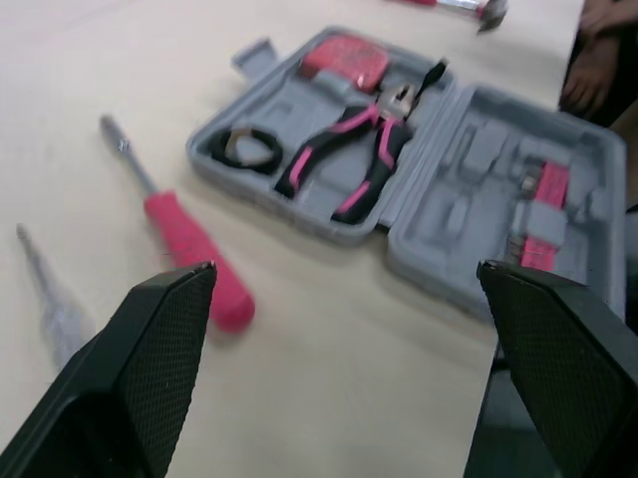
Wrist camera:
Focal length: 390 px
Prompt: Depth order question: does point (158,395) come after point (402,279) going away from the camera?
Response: No.

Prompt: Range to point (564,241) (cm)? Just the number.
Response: 23.4

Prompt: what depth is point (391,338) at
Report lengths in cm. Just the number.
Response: 19.3

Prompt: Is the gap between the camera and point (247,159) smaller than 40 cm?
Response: Yes.

